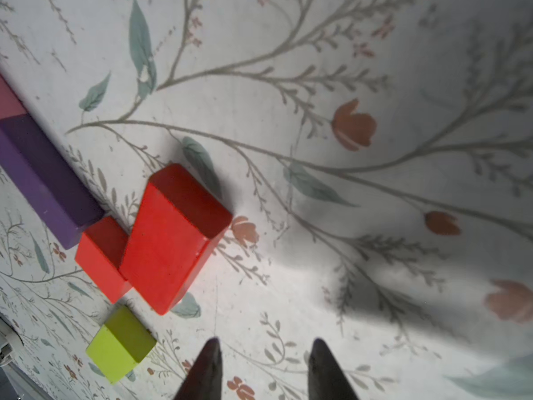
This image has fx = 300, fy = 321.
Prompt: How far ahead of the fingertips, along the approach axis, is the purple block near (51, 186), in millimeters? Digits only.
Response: 62

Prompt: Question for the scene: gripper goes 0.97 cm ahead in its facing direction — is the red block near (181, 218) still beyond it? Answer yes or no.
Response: yes

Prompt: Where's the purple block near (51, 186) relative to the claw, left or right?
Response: left

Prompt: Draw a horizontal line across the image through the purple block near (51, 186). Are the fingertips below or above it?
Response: below

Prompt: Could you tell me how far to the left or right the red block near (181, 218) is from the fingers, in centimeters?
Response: left by 2.9

